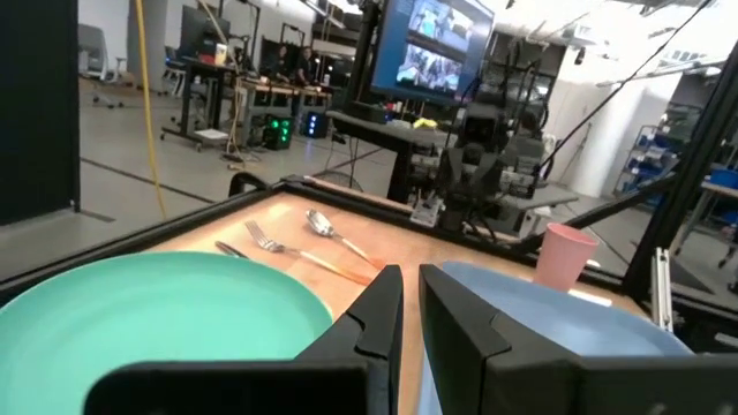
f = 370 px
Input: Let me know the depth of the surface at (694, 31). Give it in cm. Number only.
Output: 440.3
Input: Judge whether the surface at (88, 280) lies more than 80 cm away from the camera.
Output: No.
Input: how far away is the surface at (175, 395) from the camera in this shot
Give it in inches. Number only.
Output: 1.4
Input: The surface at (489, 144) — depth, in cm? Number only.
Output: 54.3
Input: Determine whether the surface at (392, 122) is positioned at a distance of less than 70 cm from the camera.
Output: No.
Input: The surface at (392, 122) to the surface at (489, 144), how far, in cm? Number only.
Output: 102.8
